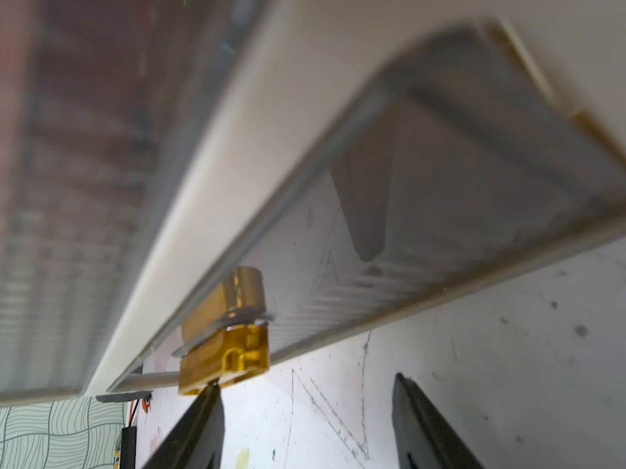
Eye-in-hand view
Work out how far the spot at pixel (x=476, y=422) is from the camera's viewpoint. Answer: 9.2cm.
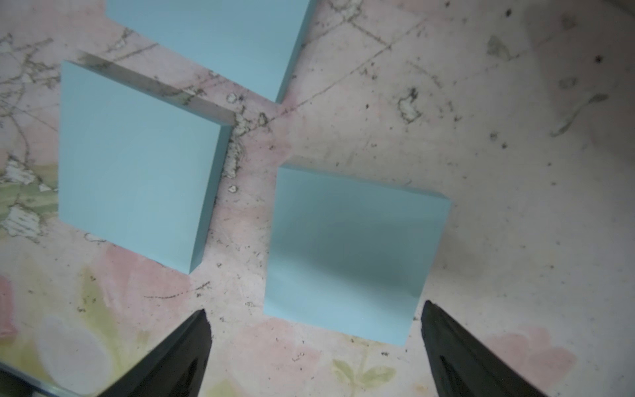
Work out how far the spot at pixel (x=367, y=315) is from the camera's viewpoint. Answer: 11.5cm.
